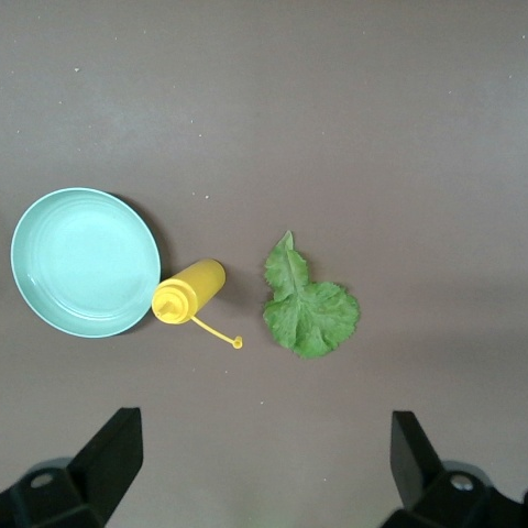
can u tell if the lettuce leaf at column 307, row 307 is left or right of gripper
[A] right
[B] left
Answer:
A
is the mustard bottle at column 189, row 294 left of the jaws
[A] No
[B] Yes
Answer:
B
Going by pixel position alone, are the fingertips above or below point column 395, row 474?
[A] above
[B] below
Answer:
A
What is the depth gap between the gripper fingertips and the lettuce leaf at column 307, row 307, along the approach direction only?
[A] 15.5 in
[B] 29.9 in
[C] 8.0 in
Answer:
A
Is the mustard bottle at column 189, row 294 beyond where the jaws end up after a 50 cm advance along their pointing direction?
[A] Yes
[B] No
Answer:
B
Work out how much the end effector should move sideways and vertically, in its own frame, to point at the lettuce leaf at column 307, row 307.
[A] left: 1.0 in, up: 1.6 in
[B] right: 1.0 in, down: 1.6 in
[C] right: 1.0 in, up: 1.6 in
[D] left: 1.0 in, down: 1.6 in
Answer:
B
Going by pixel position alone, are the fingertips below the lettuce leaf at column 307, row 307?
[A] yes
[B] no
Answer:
A
